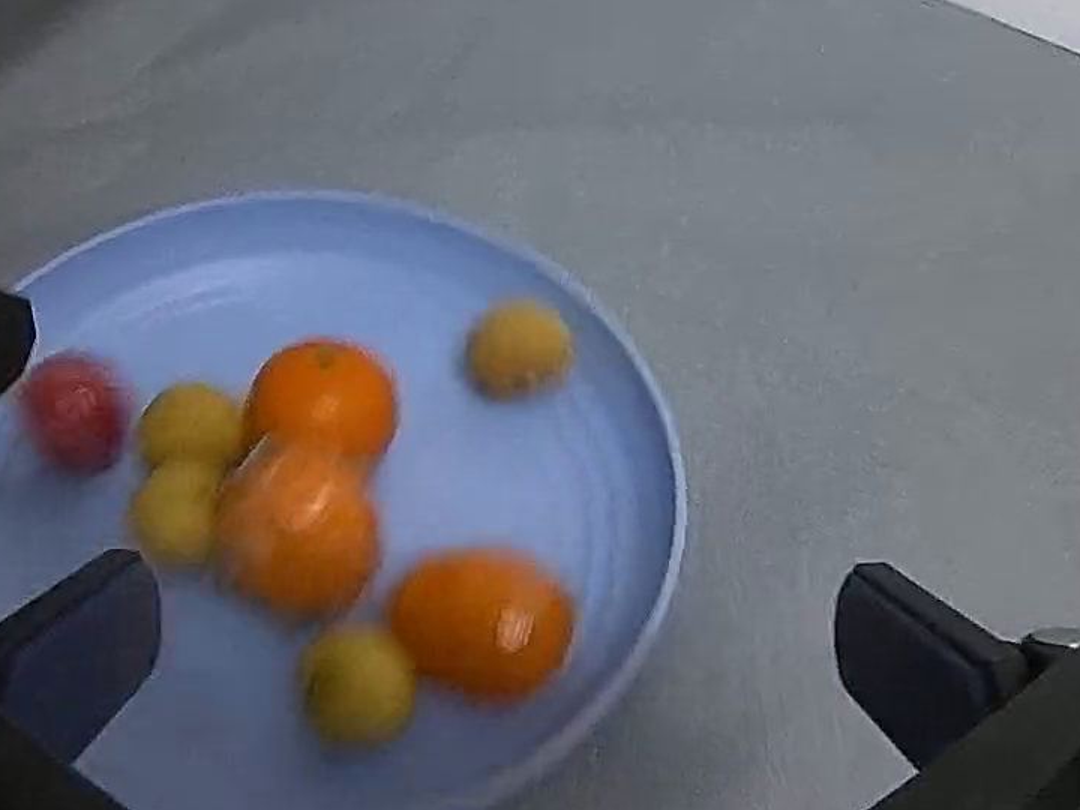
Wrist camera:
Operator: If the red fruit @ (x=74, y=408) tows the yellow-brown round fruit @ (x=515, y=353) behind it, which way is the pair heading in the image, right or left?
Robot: Left
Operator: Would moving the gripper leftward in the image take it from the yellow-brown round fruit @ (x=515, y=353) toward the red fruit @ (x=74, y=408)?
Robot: Yes
